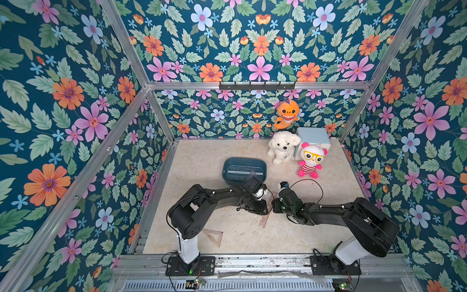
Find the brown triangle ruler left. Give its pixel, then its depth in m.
(207, 232), 0.847 m
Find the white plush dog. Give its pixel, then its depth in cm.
(282, 144), 96.7 cm
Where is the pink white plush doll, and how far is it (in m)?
(313, 156), 0.943 m
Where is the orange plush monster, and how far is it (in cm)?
(288, 110), 98.6 cm
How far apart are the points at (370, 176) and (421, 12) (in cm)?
74.1
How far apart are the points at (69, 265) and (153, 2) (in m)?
0.978
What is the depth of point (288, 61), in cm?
87.3
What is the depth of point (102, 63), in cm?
69.1
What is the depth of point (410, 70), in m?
0.752
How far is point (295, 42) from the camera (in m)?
0.809
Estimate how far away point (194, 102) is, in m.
1.053
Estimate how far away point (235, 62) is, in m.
0.875
